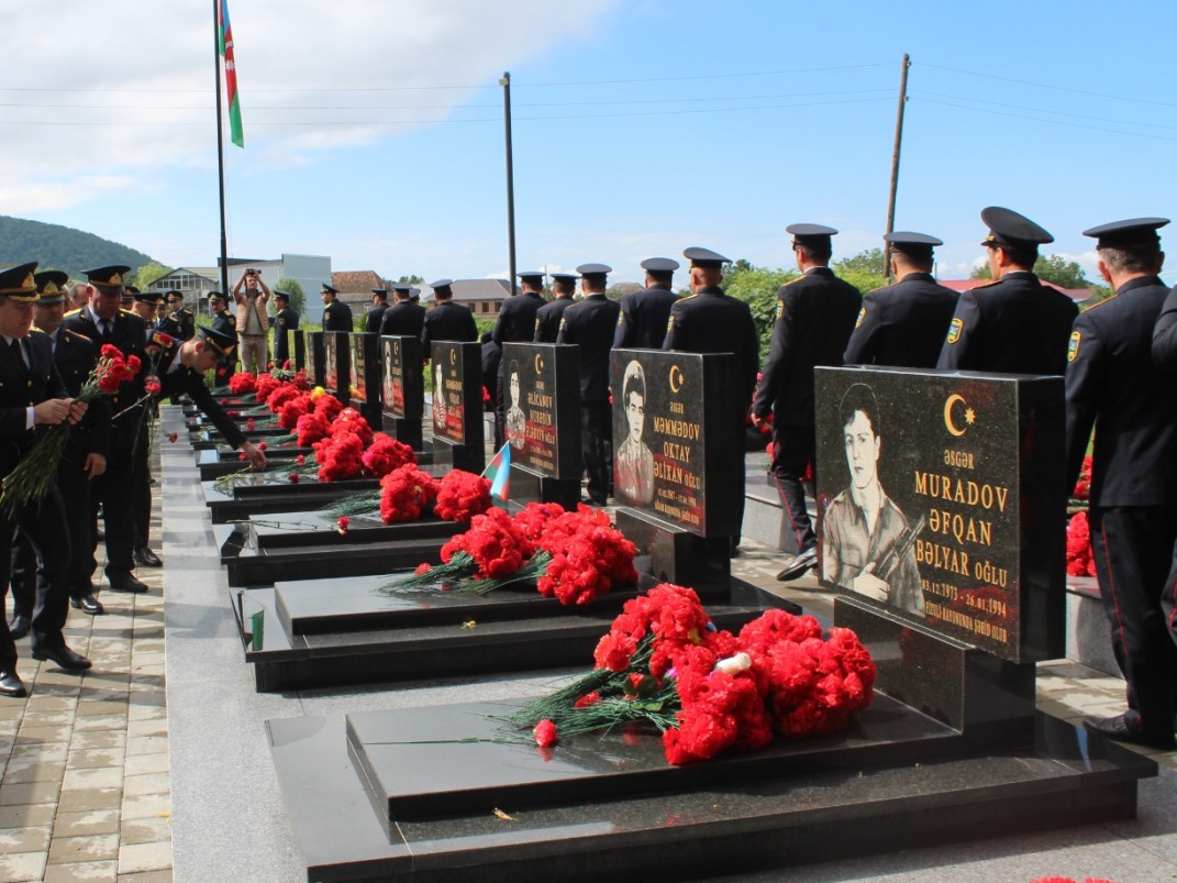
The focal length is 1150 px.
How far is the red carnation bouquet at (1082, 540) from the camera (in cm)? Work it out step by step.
Endpoints: (1080, 511), (1081, 576)
Physical size ≈ 29.6 cm
Size in pixels = √((1081 - 1080)² + (576 - 511)²) = 65 px
Depth = focal length × physical size / size in pixels = 1150 × 29.6 / 65 = 523.7 cm
